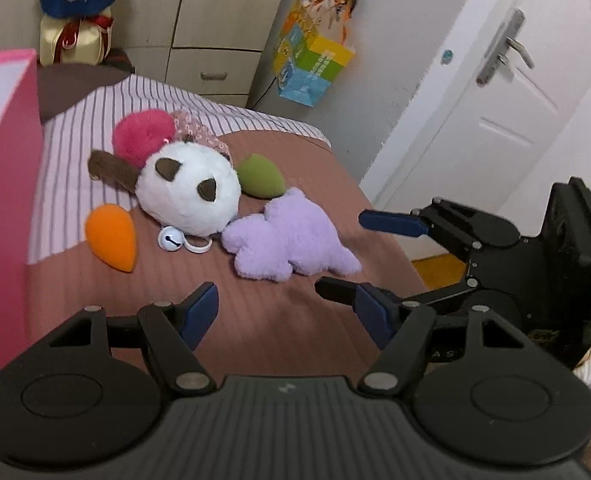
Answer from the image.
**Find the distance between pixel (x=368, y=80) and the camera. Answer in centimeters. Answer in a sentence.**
From the lens, pixel (x=368, y=80) is about 67.0 cm away.

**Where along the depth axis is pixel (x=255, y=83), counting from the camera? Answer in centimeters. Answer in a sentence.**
From the lens, pixel (x=255, y=83) is about 117.2 cm away.

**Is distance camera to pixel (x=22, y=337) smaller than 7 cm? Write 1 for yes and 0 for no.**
0

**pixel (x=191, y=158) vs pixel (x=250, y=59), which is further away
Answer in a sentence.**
Measured from the camera, the farther of pixel (x=191, y=158) and pixel (x=250, y=59) is pixel (x=250, y=59).

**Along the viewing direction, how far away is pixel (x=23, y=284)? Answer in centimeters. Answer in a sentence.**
Pixel (x=23, y=284) sits 16.8 cm from the camera.

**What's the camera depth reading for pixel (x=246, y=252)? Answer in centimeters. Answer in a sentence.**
From the look of it, pixel (x=246, y=252) is 24.6 cm from the camera.

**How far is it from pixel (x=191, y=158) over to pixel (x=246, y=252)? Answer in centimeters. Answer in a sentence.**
The estimated distance from pixel (x=246, y=252) to pixel (x=191, y=158) is 8.3 cm.

